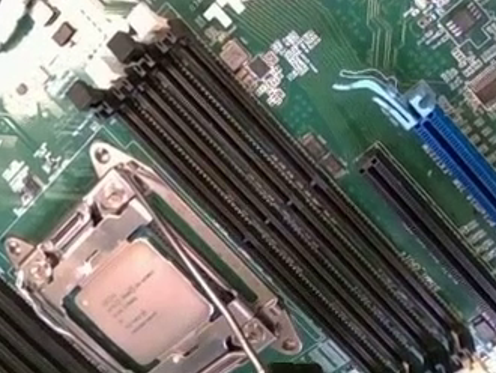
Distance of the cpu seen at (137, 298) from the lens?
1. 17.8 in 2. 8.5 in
2
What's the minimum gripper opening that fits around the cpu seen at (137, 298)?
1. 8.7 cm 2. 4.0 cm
2
